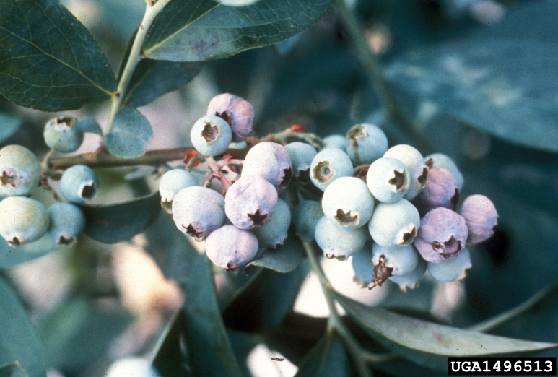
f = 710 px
**What's the actual width across the blueberry seen at (441, 235)?**
0.014m

**dist the oval leaf seen at (121, 218) to the green leaf seen at (205, 321)?**
Straight line: 0.039m.

**If you stretched a string from the blueberry seen at (441, 235) straight to the pale blue berry seen at (411, 167), how long would it be?**
About 0.018m, straight-line.

**Length of the pale blue berry seen at (411, 167)?**
My estimate is 0.012m.

**Compute the depth of the blueberry seen at (441, 235) in camera coordinates.**
Around 0.175m.

